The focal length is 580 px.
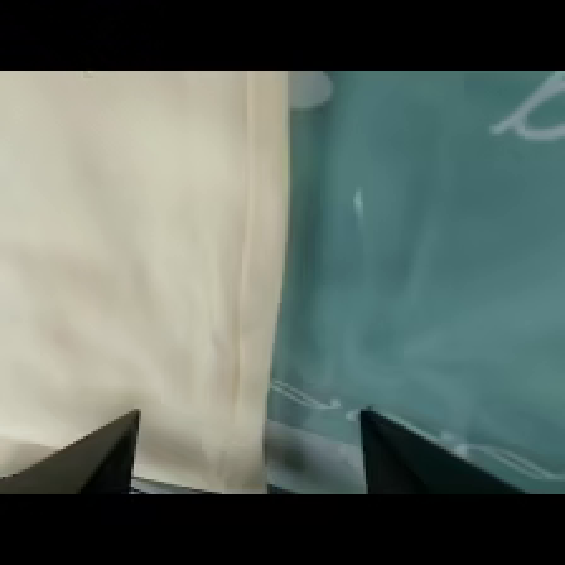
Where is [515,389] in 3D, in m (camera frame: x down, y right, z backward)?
(0.022, 0.077, -0.164)

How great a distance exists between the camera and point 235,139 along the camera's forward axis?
0.139 m

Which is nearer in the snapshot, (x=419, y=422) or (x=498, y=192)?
(x=498, y=192)

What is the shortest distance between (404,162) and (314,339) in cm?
7.0

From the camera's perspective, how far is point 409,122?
0.394 ft

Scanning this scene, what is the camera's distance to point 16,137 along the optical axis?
167 millimetres

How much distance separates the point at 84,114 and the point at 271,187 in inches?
2.09

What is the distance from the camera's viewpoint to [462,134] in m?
0.118

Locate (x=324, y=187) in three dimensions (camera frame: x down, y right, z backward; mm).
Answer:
(-31, 19, -140)

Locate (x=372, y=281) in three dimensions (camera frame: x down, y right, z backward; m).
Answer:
(-0.009, 0.034, -0.156)

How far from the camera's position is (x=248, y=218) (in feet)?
0.510

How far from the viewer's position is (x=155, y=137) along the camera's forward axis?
0.486 feet

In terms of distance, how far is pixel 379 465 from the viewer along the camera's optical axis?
0.581 ft

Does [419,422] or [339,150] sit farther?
[419,422]

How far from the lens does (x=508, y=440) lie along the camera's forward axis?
0.594 ft

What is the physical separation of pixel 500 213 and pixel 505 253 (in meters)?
0.011

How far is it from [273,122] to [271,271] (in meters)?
0.047

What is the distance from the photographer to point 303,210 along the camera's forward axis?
147mm

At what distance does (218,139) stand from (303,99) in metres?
0.025

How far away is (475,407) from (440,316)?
0.126ft

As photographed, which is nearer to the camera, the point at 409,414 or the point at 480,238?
the point at 480,238
